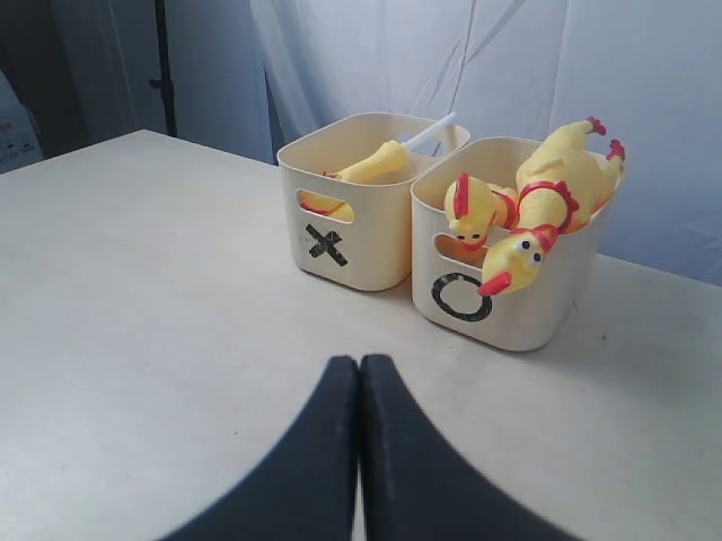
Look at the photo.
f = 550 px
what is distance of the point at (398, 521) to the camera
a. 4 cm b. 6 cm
b

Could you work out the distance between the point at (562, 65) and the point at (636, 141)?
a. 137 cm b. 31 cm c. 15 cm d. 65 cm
c

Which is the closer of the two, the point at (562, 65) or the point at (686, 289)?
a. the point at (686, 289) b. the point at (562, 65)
a

